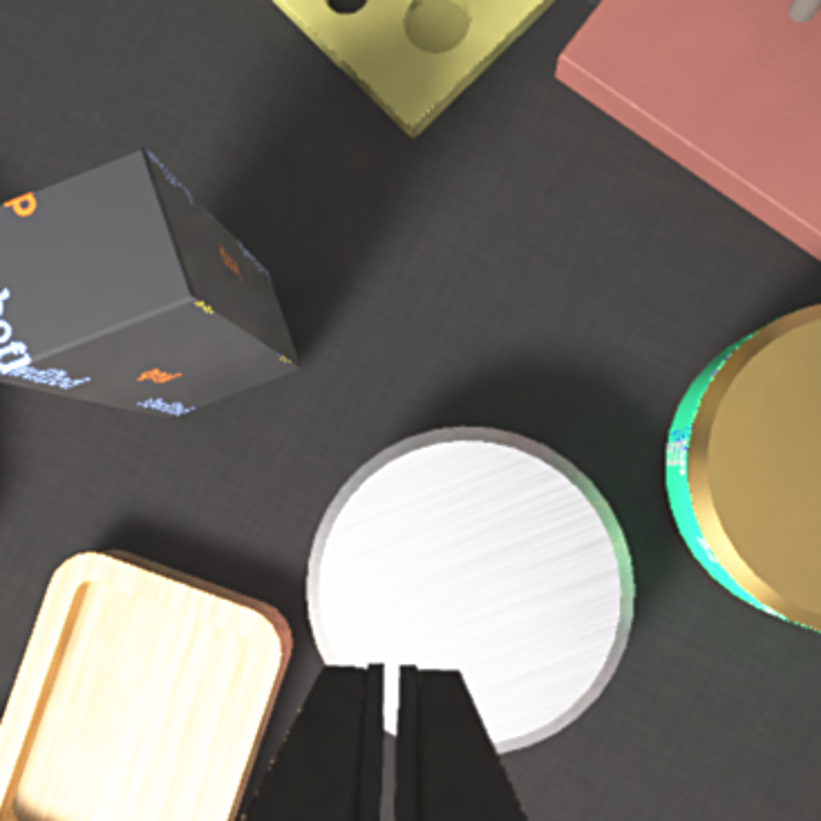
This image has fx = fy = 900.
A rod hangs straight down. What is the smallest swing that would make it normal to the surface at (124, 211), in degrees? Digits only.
0
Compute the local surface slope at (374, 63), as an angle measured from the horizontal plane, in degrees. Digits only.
0
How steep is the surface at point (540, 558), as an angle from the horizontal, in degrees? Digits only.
0
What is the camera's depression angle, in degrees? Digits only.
84
